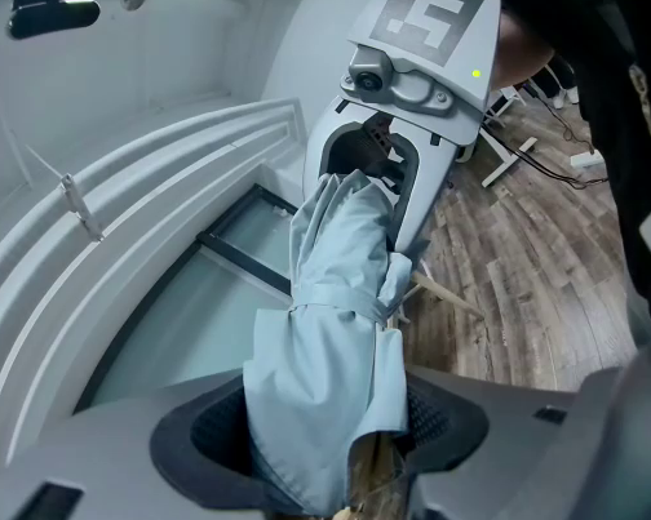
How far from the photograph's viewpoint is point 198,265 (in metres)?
1.352

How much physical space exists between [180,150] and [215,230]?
679 millimetres

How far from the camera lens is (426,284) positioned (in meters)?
0.851

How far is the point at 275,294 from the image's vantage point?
1.547 metres

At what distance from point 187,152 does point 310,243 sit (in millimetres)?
1420

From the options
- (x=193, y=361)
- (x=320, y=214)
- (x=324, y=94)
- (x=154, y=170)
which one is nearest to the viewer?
(x=320, y=214)

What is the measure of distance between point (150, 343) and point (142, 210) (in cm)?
84.2

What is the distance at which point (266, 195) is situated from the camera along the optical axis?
1.987m

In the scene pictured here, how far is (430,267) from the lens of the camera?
59.85 inches

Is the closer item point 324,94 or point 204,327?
point 204,327

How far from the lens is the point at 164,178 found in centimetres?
92.5

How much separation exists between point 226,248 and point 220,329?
0.630 m

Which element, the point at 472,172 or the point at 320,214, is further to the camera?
the point at 472,172

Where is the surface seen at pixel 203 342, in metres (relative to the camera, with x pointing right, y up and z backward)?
(-0.808, -0.553, -1.102)

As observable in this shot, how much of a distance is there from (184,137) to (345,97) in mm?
1289

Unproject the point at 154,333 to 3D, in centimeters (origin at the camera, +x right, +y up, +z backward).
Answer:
(-110.3, -47.9, -95.8)

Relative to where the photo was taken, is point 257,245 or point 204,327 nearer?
point 204,327

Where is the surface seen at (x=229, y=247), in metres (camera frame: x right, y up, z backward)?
(-0.774, 0.106, -1.463)

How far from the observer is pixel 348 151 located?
15.8 cm

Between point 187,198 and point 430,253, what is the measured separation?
2.038m

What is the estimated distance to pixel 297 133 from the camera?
235.8 cm

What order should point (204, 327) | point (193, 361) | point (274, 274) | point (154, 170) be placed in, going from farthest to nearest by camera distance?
point (274, 274)
point (204, 327)
point (193, 361)
point (154, 170)

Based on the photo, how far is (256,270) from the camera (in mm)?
1482
